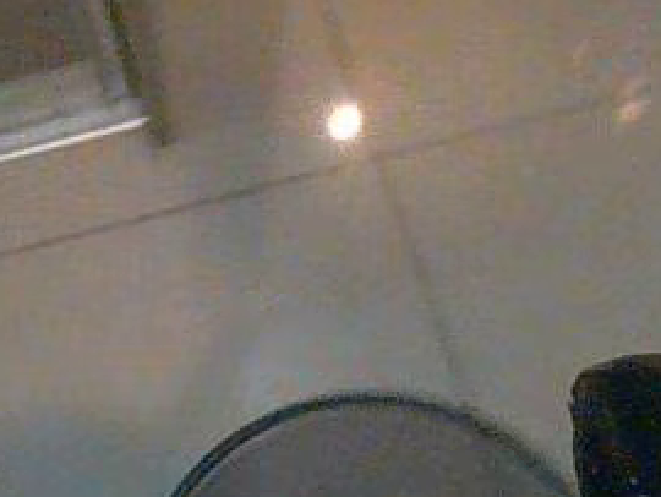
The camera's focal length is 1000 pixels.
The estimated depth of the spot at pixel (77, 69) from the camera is 86.1 cm.
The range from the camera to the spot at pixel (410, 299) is 84.1 cm.
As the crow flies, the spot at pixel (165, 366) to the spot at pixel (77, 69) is 27.3 cm.
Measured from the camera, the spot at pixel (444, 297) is 84.4 cm away.
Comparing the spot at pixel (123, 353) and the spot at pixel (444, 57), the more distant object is the spot at pixel (444, 57).
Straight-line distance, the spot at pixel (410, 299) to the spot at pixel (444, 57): 24.0 cm.
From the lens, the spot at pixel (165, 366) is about 81.0 cm away.
